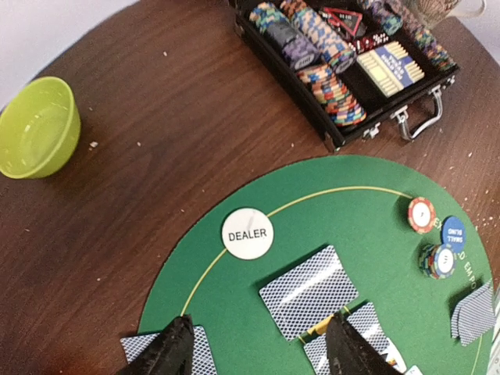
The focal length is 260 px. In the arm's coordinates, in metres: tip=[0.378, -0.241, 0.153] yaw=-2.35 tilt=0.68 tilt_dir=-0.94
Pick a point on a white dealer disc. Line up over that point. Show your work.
White dealer disc: pixel (247, 228)
Spot straight below the gripper: (242, 287)
Gap right in the picture ≈ 0.005 m
Gap up in the picture ≈ 0.054 m
Picture right, in the arm's axes = (cos(yaw), sin(yaw)) = (cos(-2.35), sin(-2.35)) = (-0.703, -0.711)
Picture up, in the arm's axes = (-sin(yaw), cos(yaw)) = (0.711, -0.703)
Move = gap right × picture right + gap up × picture up = 0.005 × (-0.703, -0.711) + 0.054 × (0.711, -0.703) = (0.035, -0.042) m
Target = tip + move = (0.378, -0.241) + (0.035, -0.042) = (0.413, -0.283) m
Distance to move = √(0.035² + (-0.042)²) = 0.055 m
Already lined up (within 0.02 m)? 0.055 ≥ 0.02, so no
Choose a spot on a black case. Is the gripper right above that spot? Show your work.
Black case: pixel (380, 107)
Spot straight below the gripper: (242, 287)
Gap right in the picture ≈ 0.152 m
Gap up in the picture ≈ 0.186 m
Picture right, in the arm's axes = (cos(yaw), sin(yaw)) = (cos(-2.35), sin(-2.35)) = (-0.703, -0.711)
Picture up, in the arm's axes = (-sin(yaw), cos(yaw)) = (0.711, -0.703)
Move = gap right × picture right + gap up × picture up = 0.152 × (-0.703, -0.711) + 0.186 × (0.711, -0.703) = (0.025, -0.239) m
Target = tip + move = (0.378, -0.241) + (0.025, -0.239) = (0.403, -0.480) m
Distance to move = √(0.025² + (-0.239)²) = 0.240 m
Lined up (within 0.02 m)? 0.240 ≥ 0.02, so no
